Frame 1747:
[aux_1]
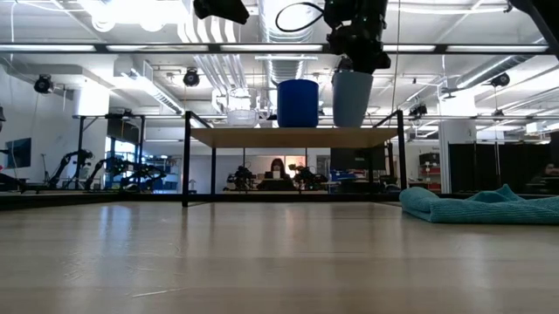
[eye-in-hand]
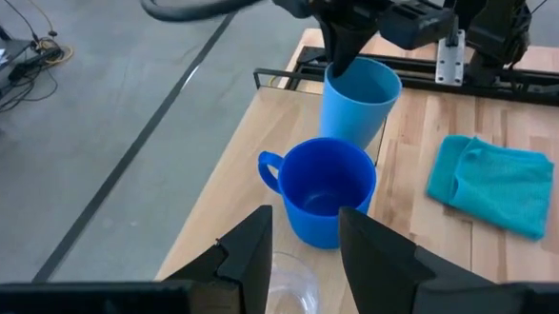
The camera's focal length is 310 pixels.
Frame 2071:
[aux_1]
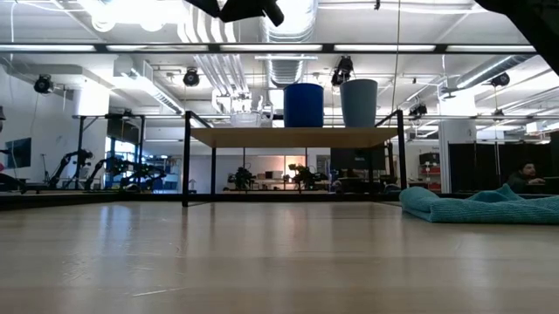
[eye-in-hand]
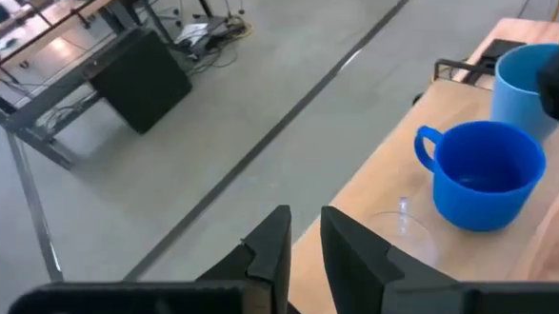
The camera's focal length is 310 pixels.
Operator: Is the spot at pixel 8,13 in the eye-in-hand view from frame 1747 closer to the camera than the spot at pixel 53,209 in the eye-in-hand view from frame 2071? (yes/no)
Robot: no
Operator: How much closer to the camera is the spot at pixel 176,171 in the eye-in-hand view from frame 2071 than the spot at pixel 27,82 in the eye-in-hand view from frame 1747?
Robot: 35.3 centimetres
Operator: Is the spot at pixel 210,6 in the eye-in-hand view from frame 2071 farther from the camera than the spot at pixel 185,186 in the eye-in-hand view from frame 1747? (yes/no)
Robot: yes
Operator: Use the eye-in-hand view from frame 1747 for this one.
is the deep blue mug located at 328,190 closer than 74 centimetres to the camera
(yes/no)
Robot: yes
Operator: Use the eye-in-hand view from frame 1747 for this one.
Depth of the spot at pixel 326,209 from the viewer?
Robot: 33.8 centimetres
